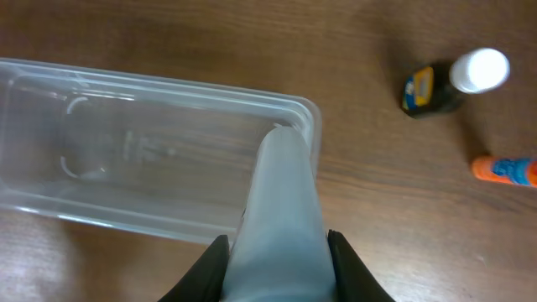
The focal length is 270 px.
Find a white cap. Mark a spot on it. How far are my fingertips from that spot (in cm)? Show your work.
Where the fingertips would meet: pixel (265, 250), depth ~ 9.5 cm
White cap: pixel (453, 82), depth ~ 22.5 cm
Forward = object depth - fingertip depth = 22.5 - 9.5 = 13.0 cm
Right of the fingertips ~ 15.6 cm
Down from the fingertips ~ -9.1 cm
Total distance = sqrt(forward**2 + right**2 + down**2) = sqrt(13.0**2 + 15.6**2 + (-9.1)**2) = 22.3 cm
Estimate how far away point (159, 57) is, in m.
0.333
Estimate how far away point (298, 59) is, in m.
0.323
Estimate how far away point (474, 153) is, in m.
0.311
